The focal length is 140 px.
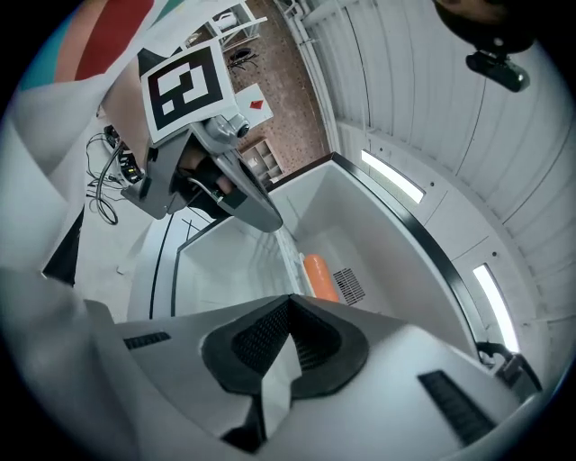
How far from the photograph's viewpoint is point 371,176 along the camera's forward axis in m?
2.509

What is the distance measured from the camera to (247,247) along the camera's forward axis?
1.081 feet

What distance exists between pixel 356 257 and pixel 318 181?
0.695 feet

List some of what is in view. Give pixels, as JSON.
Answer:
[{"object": "sausage", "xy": [319, 278]}]

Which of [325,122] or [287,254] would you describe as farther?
[325,122]

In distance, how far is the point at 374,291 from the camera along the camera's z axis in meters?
0.268

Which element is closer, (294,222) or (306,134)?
(294,222)

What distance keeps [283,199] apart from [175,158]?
0.199 metres

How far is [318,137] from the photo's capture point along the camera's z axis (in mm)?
2580

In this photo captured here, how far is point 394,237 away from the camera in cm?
15.3

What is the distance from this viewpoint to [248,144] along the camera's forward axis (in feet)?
7.547

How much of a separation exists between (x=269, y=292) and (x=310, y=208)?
0.252 metres

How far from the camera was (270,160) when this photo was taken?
2.590 metres

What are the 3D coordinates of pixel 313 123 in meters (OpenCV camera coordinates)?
(0.503, -2.109, 2.340)

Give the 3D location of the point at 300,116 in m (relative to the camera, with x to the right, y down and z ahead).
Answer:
(0.217, -2.129, 2.171)

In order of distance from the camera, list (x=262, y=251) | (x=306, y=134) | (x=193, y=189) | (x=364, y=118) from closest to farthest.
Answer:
1. (x=193, y=189)
2. (x=262, y=251)
3. (x=364, y=118)
4. (x=306, y=134)

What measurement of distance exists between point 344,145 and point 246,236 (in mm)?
3401

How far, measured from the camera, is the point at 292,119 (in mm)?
2174
